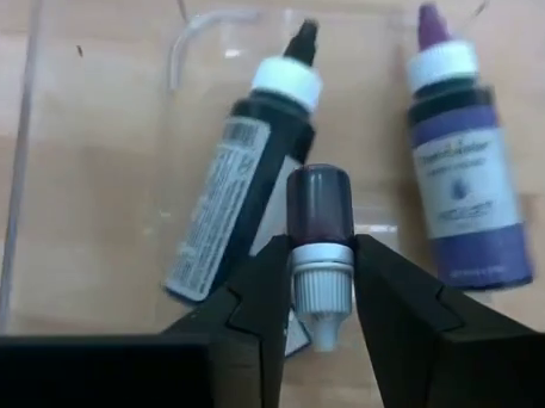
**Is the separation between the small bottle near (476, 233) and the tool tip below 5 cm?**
No.

